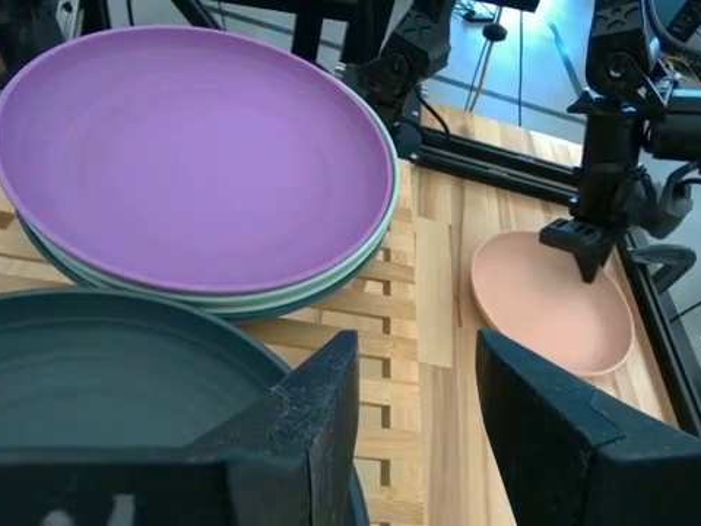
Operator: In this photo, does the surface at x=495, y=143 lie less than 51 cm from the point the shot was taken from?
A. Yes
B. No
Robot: B. No
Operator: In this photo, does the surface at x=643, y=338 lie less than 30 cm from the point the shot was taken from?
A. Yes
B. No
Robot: B. No
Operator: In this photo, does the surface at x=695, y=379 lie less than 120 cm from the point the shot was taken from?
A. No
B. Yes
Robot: B. Yes
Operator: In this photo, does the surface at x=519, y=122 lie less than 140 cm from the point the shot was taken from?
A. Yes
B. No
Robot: B. No
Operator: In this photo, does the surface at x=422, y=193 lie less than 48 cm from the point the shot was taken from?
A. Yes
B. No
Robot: B. No
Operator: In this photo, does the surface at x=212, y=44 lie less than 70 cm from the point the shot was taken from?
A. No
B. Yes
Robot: B. Yes
